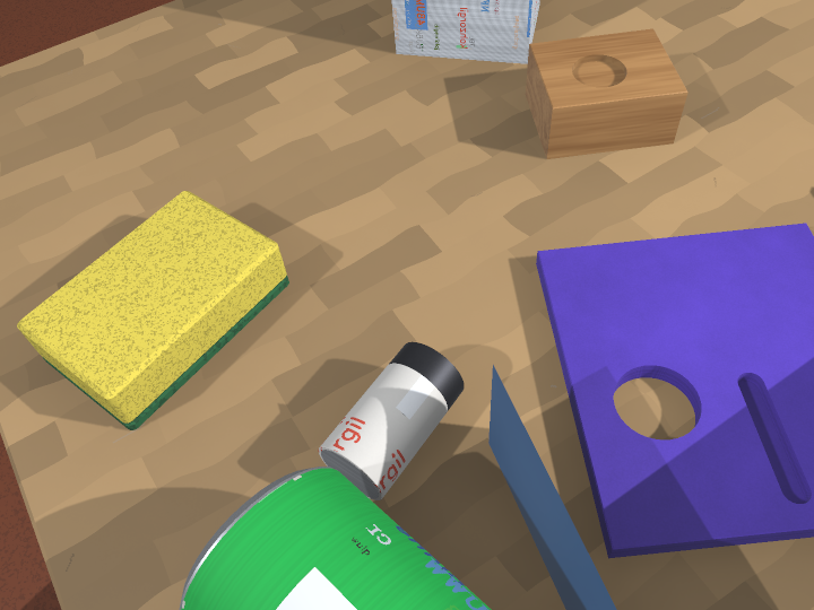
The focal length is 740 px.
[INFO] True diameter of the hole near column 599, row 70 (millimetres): 30
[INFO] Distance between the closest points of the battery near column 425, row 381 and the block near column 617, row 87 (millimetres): 162
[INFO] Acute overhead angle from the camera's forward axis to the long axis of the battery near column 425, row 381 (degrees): 40
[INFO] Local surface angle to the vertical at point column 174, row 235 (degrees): 90
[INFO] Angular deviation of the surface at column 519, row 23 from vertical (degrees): 0
